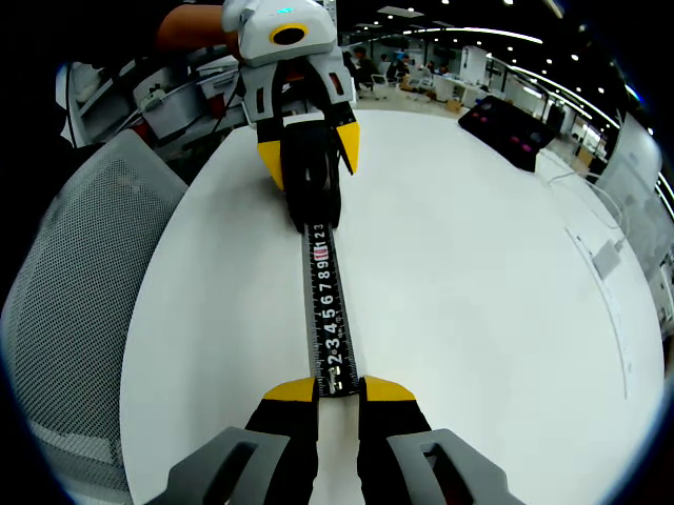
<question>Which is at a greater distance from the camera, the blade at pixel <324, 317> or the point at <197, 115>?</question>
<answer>point at <197, 115></answer>
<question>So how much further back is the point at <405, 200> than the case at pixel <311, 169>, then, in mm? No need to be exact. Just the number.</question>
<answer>55</answer>
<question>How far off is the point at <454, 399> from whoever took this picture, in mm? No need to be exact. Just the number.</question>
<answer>111</answer>
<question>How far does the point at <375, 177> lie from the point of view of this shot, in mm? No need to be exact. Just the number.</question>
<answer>253</answer>
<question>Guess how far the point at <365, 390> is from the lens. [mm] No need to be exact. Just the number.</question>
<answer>87</answer>
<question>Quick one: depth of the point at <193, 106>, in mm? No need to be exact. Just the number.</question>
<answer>823</answer>
